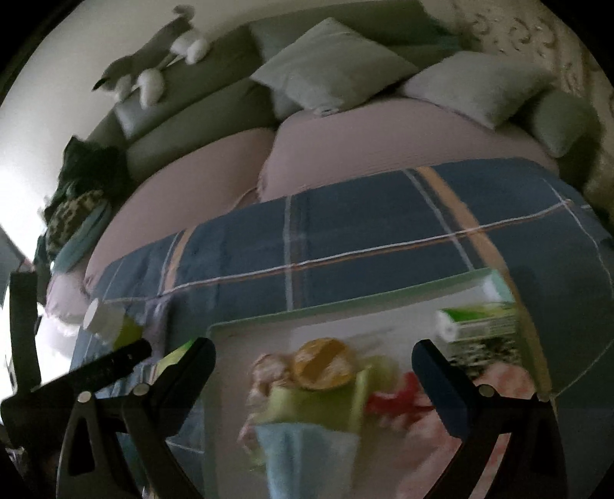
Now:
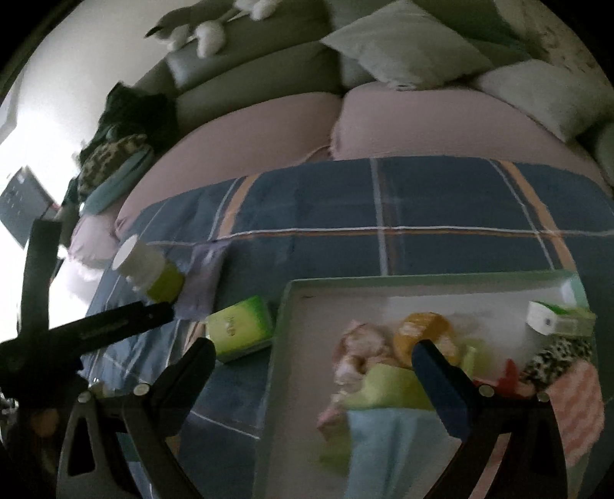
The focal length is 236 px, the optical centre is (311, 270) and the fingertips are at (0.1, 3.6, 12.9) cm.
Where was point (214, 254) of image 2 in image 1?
[160, 307]
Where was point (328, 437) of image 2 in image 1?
[250, 449]
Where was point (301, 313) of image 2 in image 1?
[226, 350]
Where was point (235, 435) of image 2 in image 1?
[193, 454]
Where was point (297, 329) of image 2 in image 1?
[224, 364]
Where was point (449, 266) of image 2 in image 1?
[350, 290]
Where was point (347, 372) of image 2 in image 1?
[255, 395]
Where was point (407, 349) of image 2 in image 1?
[301, 372]
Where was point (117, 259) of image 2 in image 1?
[86, 319]
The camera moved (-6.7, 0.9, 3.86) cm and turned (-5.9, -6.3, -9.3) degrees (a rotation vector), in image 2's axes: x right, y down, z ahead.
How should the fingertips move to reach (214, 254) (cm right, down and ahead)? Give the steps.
In image 1: (160, 307)
Lens distortion: too large to triangulate
Depth ≈ 27.0 cm
Right of the camera ≈ -11.8 cm
Down from the camera ≈ -2.0 cm
From the fingertips = (right, down, depth) - fingertips = (-11.8, -2.0, 27.0) - (0.1, 3.6, 12.9) = (-11.9, -5.6, 14.1) cm
Would the fingertips close on that exact spot? no
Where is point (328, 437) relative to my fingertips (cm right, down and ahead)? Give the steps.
In image 1: (250, 449)
Lens distortion: too large to triangulate
Depth ≈ 13.3 cm
Right of the camera ≈ 1.2 cm
Down from the camera ≈ 11.5 cm
From the fingertips = (right, down, depth) - fingertips = (1.2, 11.5, 13.3) - (0.1, 3.6, 12.9) = (1.1, 7.9, 0.4) cm
Would the fingertips close on that exact spot? no
